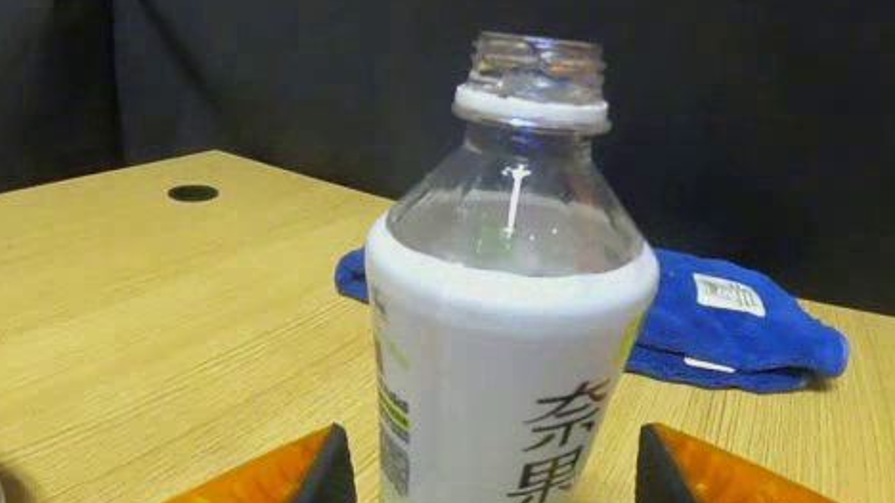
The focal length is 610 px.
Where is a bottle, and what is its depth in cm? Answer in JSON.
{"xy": [511, 268], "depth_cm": 8.8}
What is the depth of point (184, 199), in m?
0.516
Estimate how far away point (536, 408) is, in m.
0.091
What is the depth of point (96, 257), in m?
0.375
